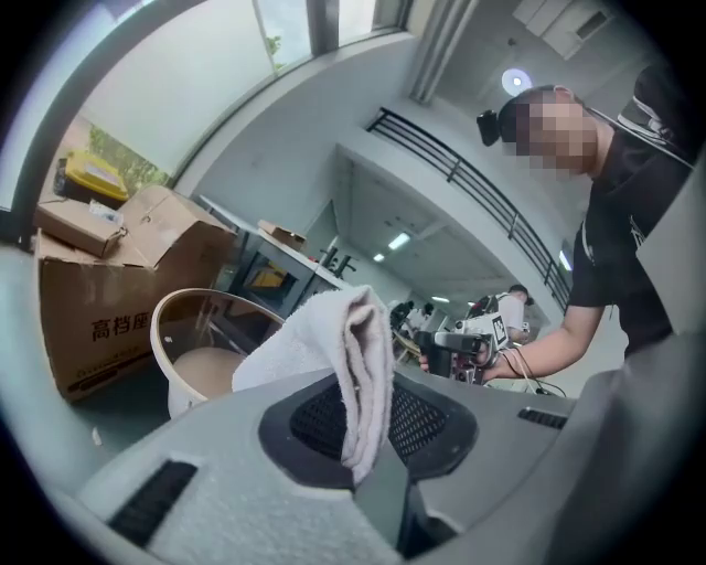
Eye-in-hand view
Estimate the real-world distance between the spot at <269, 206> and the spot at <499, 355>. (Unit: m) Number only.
2.14
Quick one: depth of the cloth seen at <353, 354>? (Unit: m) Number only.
0.08
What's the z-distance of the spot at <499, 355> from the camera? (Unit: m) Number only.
0.24
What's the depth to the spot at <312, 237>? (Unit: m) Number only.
3.24
